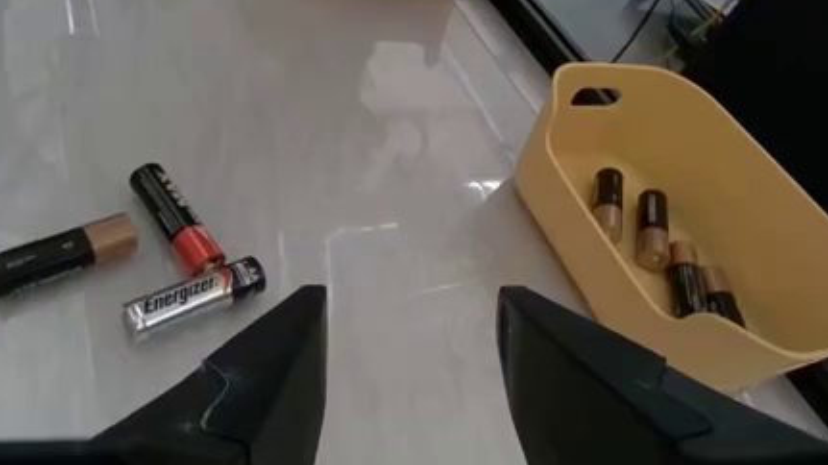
Given the yellow bin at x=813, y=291 and the battery at x=212, y=291, the closer one to the gripper is the battery.
